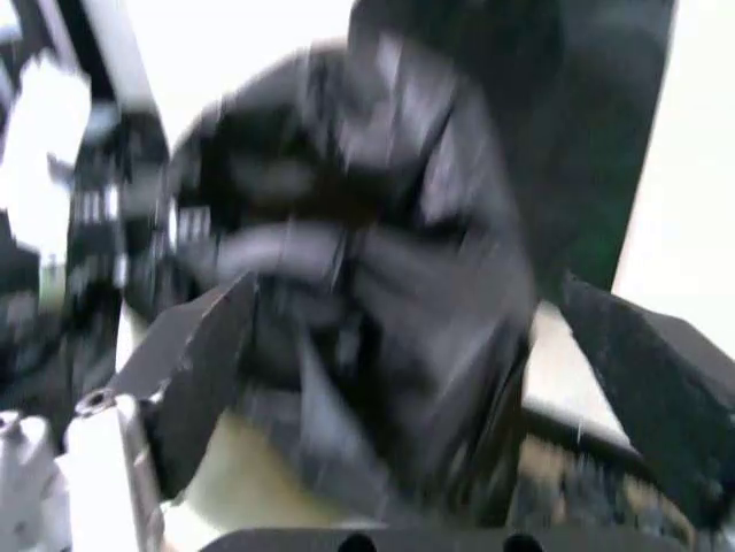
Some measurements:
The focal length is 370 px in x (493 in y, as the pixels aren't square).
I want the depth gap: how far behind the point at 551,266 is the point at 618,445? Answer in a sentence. From the viewpoint, the point at 618,445 is farther than the point at 551,266 by approximately 83 mm.
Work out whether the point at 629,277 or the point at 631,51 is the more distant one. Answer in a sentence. When the point at 629,277 and the point at 631,51 are compared by camera distance, the farther is the point at 629,277.
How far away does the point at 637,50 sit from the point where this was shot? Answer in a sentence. The distance from the camera to the point at 637,50 is 311 mm.
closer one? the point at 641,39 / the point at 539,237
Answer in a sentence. Between the point at 641,39 and the point at 539,237, the lens is nearest to the point at 641,39.
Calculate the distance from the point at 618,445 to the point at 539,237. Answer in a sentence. The direct distance between the point at 618,445 and the point at 539,237 works out to 260 mm.
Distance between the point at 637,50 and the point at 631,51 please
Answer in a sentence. The real-world distance between the point at 637,50 and the point at 631,51 is approximately 5 mm.
